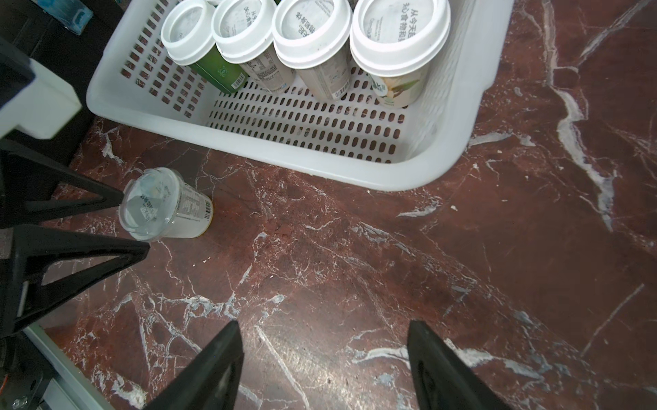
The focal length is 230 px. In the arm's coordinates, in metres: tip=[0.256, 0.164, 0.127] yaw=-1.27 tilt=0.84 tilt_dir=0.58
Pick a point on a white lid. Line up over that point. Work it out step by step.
White lid: at (388, 53)
Going straight down, the gripper lands at: (363, 309)
Gap right in the image ≈ 0.038 m
Gap up in the image ≈ 0.162 m
Image right, in the arm's axes = (cos(yaw), sin(yaw)) = (cos(-1.27), sin(-1.27)) = (0.296, -0.955)
Image up, in the arm's axes = (-sin(yaw), cos(yaw)) = (0.955, 0.296)
Move = gap right · image right + gap up · image up = 0.038 · (0.296, -0.955) + 0.162 · (0.955, 0.296) = (0.166, 0.012) m
New position = tip + move = (0.256, 0.164) + (0.166, 0.012) = (0.422, 0.176) m
Length of the move = √(0.166² + 0.012²) = 0.166 m
Already lined up (within 0.02 m)? 0.166 ≥ 0.02, so no
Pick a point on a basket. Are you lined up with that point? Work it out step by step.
Basket: at (352, 141)
Going straight down, the gripper lands at: (363, 309)
Gap right in the image ≈ -0.003 m
Gap up in the image ≈ 0.152 m
Image right, in the arm's axes = (cos(yaw), sin(yaw)) = (cos(-1.27), sin(-1.27)) = (0.296, -0.955)
Image up, in the arm's axes = (-sin(yaw), cos(yaw)) = (0.955, 0.296)
Move = gap right · image right + gap up · image up = -0.003 · (0.296, -0.955) + 0.152 · (0.955, 0.296) = (0.144, 0.048) m
New position = tip + move = (0.256, 0.164) + (0.144, 0.048) = (0.400, 0.212) m
Length of the move = √(0.144² + 0.048²) = 0.152 m
Lined up (within 0.02 m)? 0.152 ≥ 0.02, so no
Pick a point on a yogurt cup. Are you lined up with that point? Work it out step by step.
Yogurt cup: at (243, 36)
Going straight down, the gripper lands at: (363, 309)
Gap right in the image ≈ -0.087 m
Gap up in the image ≈ 0.219 m
Image right, in the arm's axes = (cos(yaw), sin(yaw)) = (cos(-1.27), sin(-1.27)) = (0.296, -0.955)
Image up, in the arm's axes = (-sin(yaw), cos(yaw)) = (0.955, 0.296)
Move = gap right · image right + gap up · image up = -0.087 · (0.296, -0.955) + 0.219 · (0.955, 0.296) = (0.183, 0.148) m
New position = tip + move = (0.256, 0.164) + (0.183, 0.148) = (0.439, 0.312) m
Length of the move = √(0.183² + 0.148²) = 0.235 m
Lined up (within 0.02 m)? 0.235 ≥ 0.02, so no
